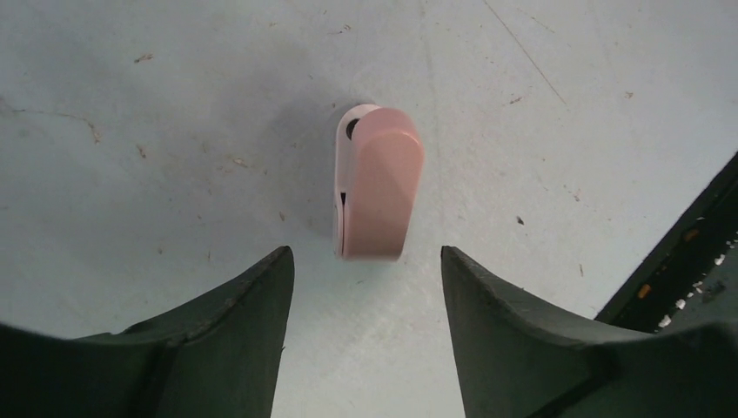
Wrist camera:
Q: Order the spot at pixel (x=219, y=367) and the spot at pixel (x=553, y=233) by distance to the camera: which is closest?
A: the spot at pixel (x=219, y=367)
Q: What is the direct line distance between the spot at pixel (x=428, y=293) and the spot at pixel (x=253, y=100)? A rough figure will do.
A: about 12 centimeters
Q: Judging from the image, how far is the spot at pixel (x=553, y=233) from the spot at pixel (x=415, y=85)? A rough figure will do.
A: about 10 centimeters
